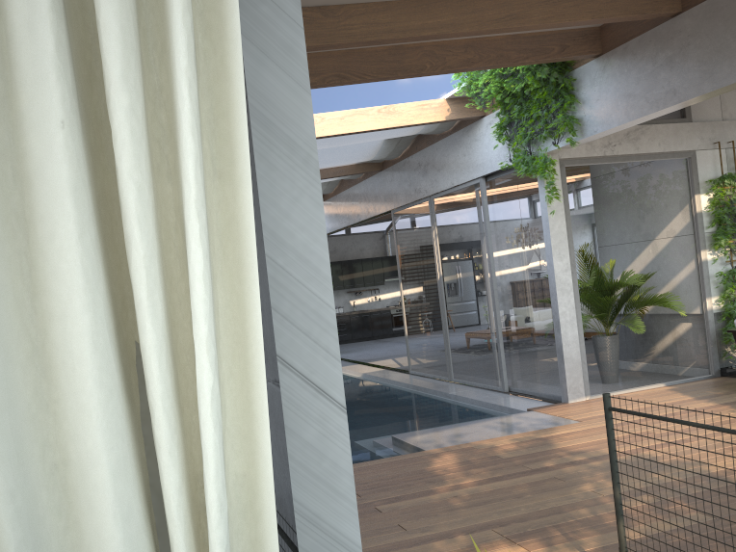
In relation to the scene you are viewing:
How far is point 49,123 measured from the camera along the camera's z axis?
1535 millimetres

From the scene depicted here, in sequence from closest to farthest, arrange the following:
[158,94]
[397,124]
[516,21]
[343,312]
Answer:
[158,94] < [516,21] < [397,124] < [343,312]

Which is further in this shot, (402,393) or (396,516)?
(402,393)

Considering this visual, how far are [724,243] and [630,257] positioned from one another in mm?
1118

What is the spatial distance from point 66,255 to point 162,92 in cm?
38

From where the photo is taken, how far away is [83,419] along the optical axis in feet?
5.10

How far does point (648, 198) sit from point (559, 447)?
383cm

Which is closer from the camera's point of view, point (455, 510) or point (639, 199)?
point (455, 510)

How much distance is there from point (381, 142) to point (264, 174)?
11028 mm

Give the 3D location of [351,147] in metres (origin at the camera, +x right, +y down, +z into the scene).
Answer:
(-0.24, -1.88, 12.62)

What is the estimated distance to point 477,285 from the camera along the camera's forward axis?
11.2 metres

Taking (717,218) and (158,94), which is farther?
(717,218)

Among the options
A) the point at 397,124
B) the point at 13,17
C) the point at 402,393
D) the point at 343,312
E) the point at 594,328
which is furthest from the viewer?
the point at 343,312

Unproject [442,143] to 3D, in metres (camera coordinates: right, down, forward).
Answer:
(1.03, -1.83, 11.76)

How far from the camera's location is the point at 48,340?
159 cm

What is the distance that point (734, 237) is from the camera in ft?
31.8

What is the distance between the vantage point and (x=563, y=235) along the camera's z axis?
9.19 metres

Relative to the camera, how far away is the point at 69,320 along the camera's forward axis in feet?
5.08

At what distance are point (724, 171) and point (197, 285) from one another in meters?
9.52

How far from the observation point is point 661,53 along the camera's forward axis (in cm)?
703

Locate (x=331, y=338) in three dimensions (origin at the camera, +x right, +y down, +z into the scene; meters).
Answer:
(-0.08, 0.13, 1.85)

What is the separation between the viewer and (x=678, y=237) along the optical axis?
968cm

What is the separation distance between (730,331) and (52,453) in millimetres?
8117
